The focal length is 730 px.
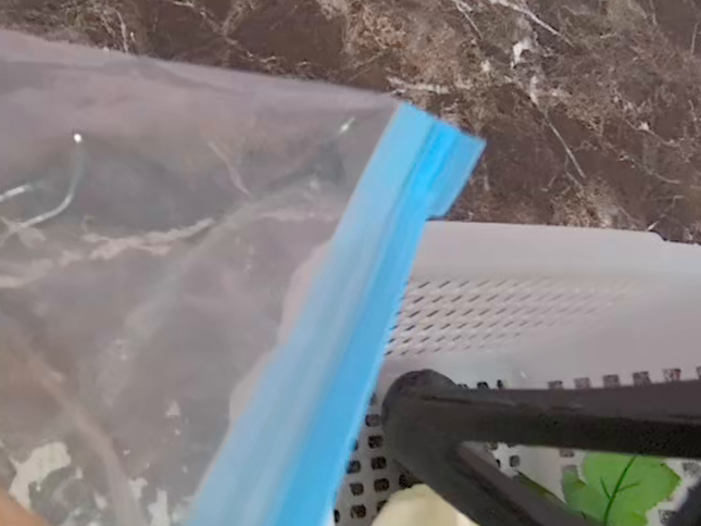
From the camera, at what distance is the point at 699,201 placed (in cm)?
61.2

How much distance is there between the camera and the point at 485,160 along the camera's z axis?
46.6 cm

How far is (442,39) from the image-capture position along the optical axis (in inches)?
18.27

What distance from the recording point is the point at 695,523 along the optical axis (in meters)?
0.16

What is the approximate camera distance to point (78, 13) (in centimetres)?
31.0

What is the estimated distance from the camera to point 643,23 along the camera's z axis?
0.61 m

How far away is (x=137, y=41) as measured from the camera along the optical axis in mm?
327
